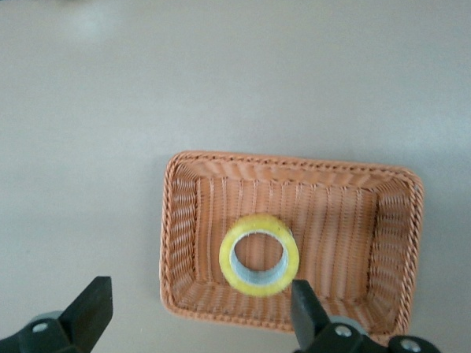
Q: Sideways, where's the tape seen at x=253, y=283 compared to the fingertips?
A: Right 5.6 cm.
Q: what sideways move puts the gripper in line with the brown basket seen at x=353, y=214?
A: Right 20.7 cm.
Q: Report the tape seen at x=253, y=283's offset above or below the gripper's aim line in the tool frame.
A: Down 11.0 cm.
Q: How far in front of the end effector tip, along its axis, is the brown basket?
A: ~29.1 cm.
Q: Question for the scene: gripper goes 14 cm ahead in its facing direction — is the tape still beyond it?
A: Yes.
